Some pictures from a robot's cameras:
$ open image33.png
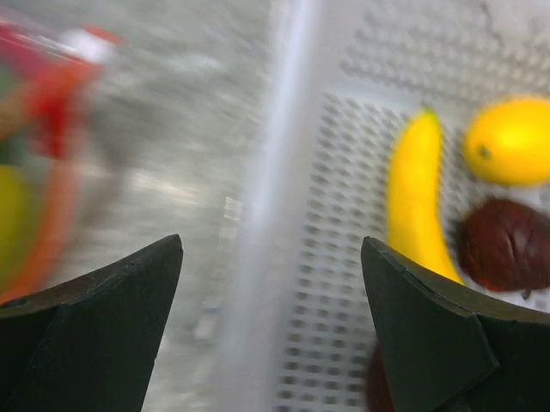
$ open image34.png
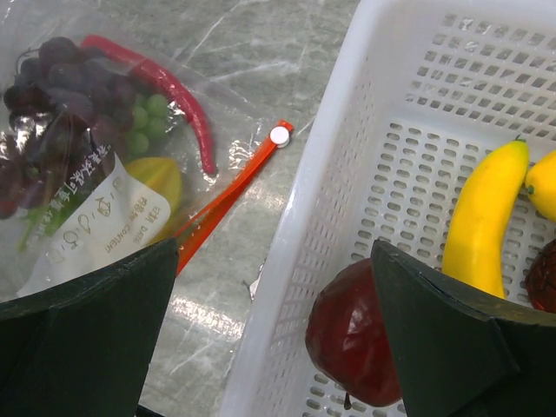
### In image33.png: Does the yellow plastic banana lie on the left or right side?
right

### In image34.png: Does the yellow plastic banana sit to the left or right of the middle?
right

